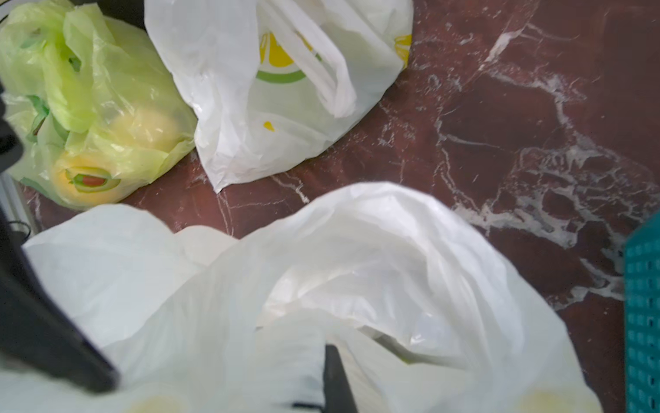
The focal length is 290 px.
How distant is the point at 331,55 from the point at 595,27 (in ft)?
0.859

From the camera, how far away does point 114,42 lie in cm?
28.5

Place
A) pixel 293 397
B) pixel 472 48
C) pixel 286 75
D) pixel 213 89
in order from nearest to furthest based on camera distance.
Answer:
1. pixel 293 397
2. pixel 213 89
3. pixel 286 75
4. pixel 472 48

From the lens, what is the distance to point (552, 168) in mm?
261

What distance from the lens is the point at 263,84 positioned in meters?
0.249

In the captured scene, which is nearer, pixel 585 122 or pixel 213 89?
pixel 213 89

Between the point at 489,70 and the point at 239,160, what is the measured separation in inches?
10.03

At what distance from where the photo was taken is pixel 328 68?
20.8cm

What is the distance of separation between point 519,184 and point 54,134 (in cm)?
46.8

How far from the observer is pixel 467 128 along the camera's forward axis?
285mm

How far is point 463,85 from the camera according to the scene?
0.294 meters

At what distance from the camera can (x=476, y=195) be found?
0.271m

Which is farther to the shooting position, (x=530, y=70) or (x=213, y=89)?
(x=530, y=70)

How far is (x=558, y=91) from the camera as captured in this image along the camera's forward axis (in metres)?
0.271

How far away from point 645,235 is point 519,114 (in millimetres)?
126

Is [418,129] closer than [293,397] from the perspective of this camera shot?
No

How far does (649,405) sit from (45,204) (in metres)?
0.655

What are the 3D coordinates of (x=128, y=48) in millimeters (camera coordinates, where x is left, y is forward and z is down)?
(215, 297, -158)

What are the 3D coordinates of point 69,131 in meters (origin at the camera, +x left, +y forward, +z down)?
(0.278, 0.298, -0.074)

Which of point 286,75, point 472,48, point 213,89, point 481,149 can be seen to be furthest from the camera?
point 472,48

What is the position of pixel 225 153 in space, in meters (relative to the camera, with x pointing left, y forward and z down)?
(0.087, 0.237, -0.041)

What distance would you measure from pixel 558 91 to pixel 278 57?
254 mm

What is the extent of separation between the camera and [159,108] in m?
0.299
